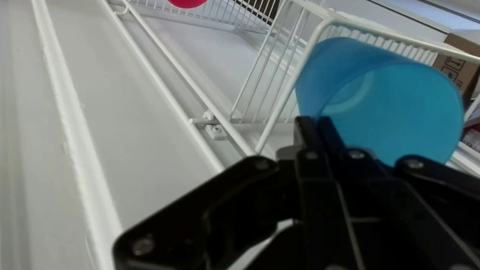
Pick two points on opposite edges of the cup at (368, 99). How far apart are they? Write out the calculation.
Real span: about 8.7 cm
Edge pixels: (299, 73), (460, 135)
Span in pixels = sqrt((460 - 299)^2 + (135 - 73)^2) = 173 px
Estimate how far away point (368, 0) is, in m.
1.215
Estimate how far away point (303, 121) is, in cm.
16.1
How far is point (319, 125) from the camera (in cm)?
15.8
